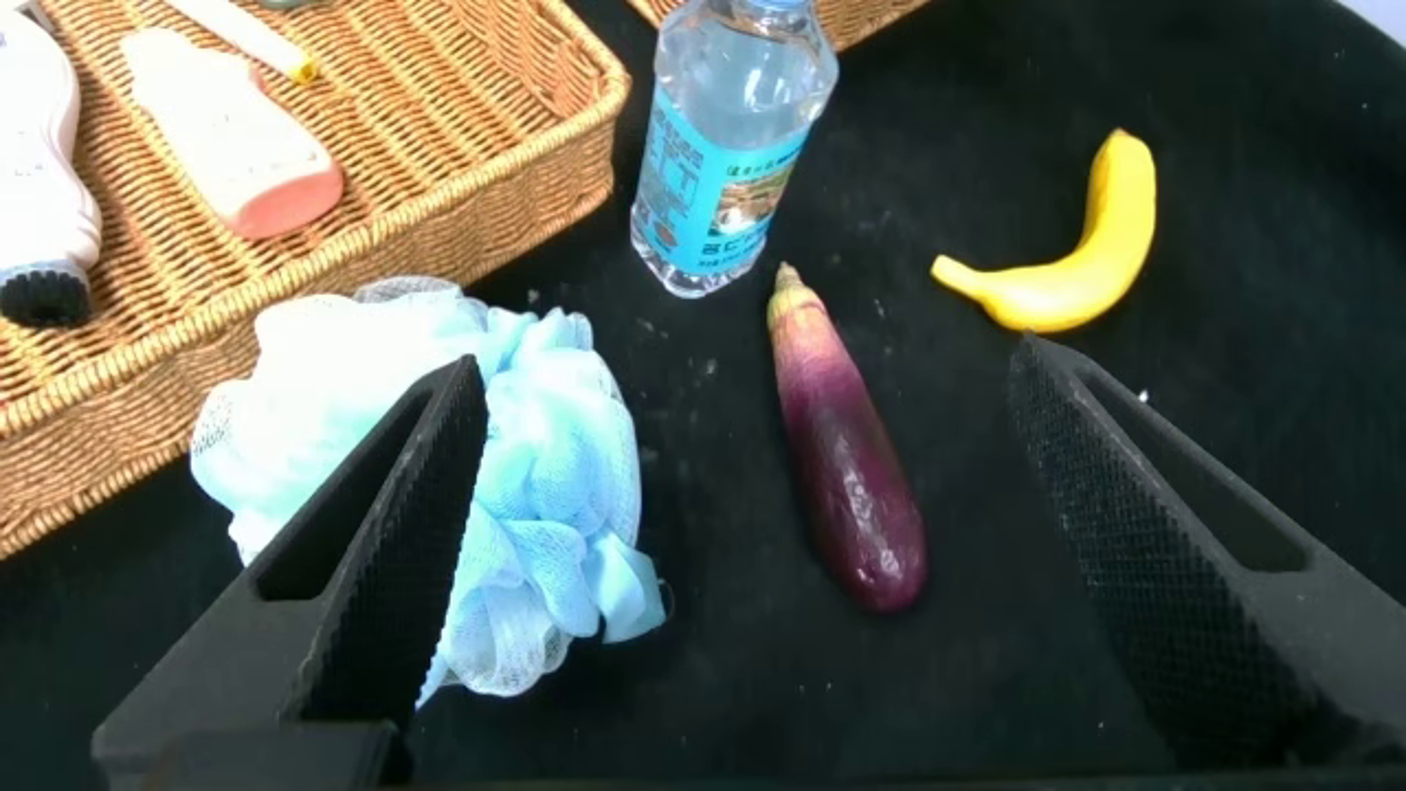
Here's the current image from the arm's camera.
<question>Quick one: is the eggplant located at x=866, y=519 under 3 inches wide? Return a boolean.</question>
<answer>true</answer>
